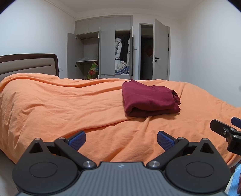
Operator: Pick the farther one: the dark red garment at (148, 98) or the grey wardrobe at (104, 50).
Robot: The grey wardrobe.
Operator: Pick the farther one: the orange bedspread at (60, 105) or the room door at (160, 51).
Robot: The room door.
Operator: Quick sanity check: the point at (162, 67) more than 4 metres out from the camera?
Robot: No.
